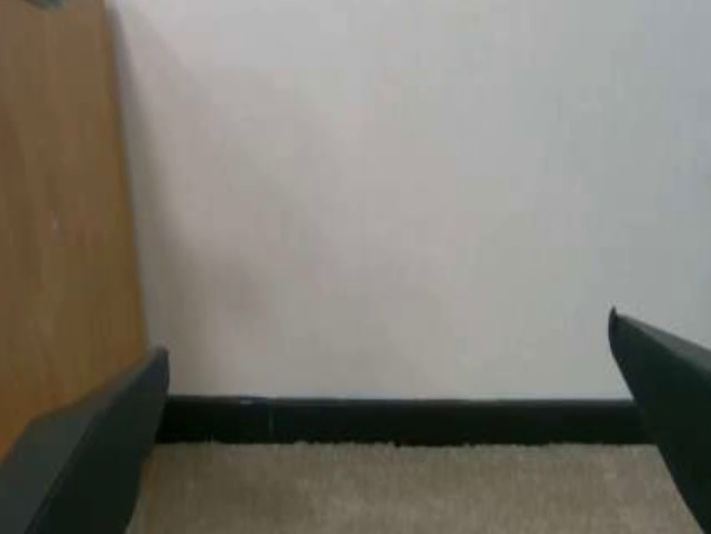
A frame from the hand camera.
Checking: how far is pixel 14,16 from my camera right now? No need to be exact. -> ~16 inches.
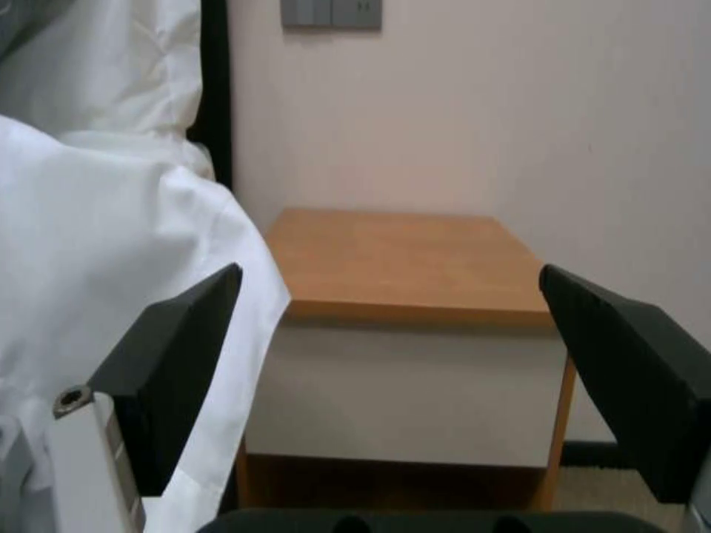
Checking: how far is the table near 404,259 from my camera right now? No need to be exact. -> ~19 inches.
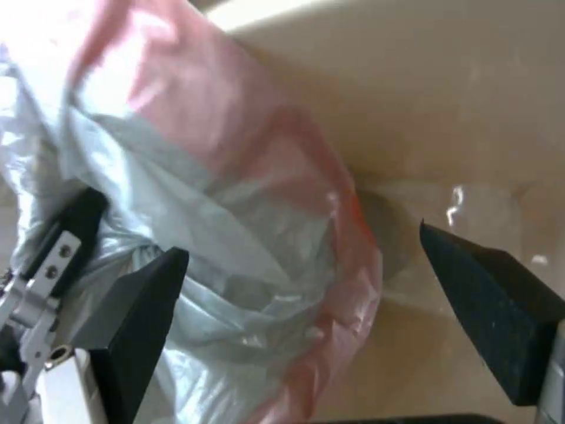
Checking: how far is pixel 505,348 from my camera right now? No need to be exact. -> ~3 inches.
